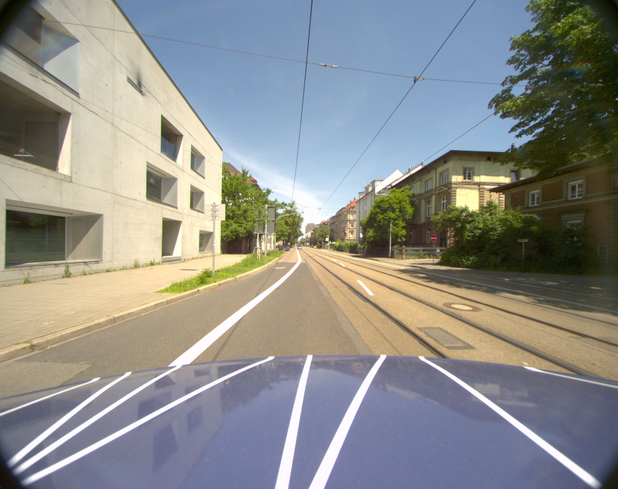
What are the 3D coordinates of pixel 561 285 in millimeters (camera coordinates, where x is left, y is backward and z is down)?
(-11631, -10029, 1760)

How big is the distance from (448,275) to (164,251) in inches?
765

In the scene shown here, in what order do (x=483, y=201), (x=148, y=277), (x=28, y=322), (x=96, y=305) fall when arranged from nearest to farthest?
1. (x=28, y=322)
2. (x=96, y=305)
3. (x=148, y=277)
4. (x=483, y=201)

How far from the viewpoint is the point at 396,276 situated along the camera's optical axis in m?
11.6

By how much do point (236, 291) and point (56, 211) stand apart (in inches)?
284

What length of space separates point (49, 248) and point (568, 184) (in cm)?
3013

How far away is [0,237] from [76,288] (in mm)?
2325

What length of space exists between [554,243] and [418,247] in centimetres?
1545

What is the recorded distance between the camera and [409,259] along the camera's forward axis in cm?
2523

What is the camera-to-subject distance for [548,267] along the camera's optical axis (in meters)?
13.6

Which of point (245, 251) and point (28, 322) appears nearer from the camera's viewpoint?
point (28, 322)

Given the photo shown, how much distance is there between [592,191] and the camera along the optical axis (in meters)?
14.5

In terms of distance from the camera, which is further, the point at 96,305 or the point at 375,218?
the point at 375,218

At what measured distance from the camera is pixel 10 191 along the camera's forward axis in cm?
673

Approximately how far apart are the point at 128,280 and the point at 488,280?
16.7m

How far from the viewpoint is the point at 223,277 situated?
10.3m

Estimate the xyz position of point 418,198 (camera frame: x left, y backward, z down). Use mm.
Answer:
(-16586, -33278, -7457)

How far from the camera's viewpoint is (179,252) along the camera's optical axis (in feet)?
54.4

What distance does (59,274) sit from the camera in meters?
8.16

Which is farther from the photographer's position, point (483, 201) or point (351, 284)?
point (483, 201)

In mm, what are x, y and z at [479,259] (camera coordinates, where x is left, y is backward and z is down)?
(-12466, -15988, 940)

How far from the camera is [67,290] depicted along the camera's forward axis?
713 cm

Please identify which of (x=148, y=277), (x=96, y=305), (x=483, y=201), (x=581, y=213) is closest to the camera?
(x=96, y=305)
